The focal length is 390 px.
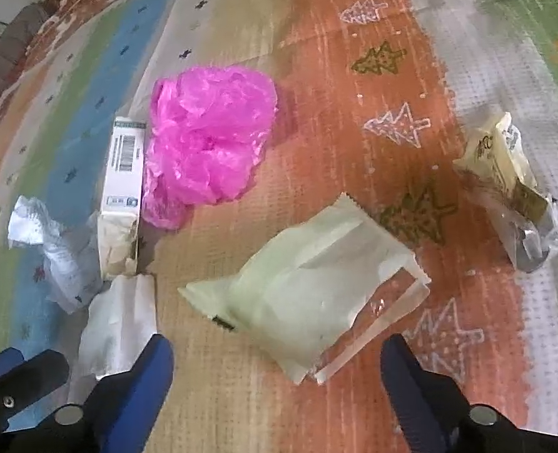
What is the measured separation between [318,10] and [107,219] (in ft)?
0.887

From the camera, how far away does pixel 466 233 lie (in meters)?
0.178

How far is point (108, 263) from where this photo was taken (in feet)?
0.775

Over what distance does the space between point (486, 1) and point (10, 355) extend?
0.423 m

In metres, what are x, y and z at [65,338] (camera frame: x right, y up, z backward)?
(-0.172, -0.089, -0.266)

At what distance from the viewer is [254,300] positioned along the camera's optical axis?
0.144 meters

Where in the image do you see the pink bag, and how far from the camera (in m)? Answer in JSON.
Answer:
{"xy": [211, 138], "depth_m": 0.226}

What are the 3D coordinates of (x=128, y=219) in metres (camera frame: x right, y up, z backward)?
(-0.086, 0.005, -0.208)

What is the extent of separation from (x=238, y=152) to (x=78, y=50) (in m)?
0.609

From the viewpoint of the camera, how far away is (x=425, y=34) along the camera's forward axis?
255 mm

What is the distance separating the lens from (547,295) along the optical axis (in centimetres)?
14.6

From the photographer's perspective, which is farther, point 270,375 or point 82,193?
point 82,193

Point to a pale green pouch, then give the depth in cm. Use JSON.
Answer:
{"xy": [316, 281], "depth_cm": 13.6}

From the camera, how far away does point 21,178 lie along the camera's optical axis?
0.461m

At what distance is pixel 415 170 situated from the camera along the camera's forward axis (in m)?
0.208

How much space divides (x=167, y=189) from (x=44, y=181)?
278mm

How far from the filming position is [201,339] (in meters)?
0.210

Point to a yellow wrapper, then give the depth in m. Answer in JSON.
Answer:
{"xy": [511, 181], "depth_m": 0.148}

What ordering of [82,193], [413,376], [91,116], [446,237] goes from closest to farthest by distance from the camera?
[413,376]
[446,237]
[82,193]
[91,116]

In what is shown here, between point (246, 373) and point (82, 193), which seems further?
point (82, 193)
